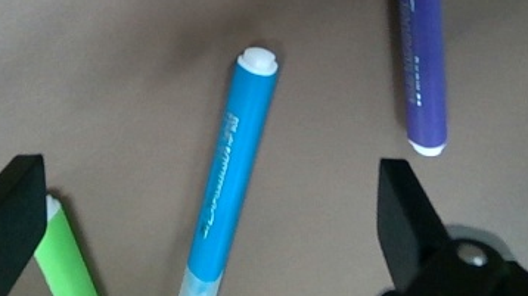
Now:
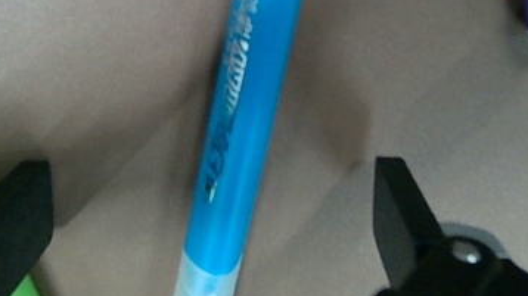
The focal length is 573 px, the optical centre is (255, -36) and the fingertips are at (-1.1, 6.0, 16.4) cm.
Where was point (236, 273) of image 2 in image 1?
[219, 280]
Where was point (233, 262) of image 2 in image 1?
[218, 274]
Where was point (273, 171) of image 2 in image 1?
[245, 217]
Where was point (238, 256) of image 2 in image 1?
[220, 270]
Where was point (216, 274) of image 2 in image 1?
[206, 281]
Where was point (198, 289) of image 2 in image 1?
[195, 289]
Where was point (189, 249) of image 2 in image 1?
[190, 265]
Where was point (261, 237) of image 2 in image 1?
[234, 255]
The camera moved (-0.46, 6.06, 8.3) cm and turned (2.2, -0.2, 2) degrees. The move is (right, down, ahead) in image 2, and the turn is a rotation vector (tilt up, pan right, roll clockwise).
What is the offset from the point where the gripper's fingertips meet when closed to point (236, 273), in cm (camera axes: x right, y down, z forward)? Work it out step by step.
Same point in image 1: (219, 280)
Lens distortion: small, but there's too little parallax to triangulate reliably
Estimated depth ≈ 14.9 cm
Right of the camera = (x - centre x) * depth / focal length = (236 - 255) * 14.9 / 573 = -0.5 cm
Down from the camera = (y - centre y) * depth / focal length = (273 - (-36)) * 14.9 / 573 = 8.0 cm
From the fingertips = (right, down, depth) - fingertips = (-0.5, 8.0, 14.9) - (-1.1, 6.0, 16.4) = (0.6, 2.0, -1.5) cm
Between the fingers? no
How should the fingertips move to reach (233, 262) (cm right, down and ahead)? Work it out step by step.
Same point in image 1: (218, 274)
Lens distortion: small
With the camera's turn undone = (218, 274) rotated by (-2.2, 0.2, -2) degrees = (231, 304)
Disparity in y = 304 - 262 = 42 px
Pixels from centre = 304 - (-36) = 340 px
Depth = (focal length * move down - pixels from centre * move ahead) / disparity = (573 * 6.06 - 340 * 8.3) / 42 = (3472.38 - 2822) / 42 = 650.38 / 42 = 15.5 cm
Right of the camera = (x - centre x) * depth / focal length = (233 - 255) * 15.5 / 573 = -0.6 cm
Down from the camera = (y - centre y) * depth / focal length = (262 - (-36)) * 15.5 / 573 = 8.1 cm
From the fingertips = (right, down, depth) - fingertips = (-0.6, 8.1, 15.5) - (-1.1, 6.0, 16.4) = (0.5, 2.1, -0.9) cm
Between the fingers? no
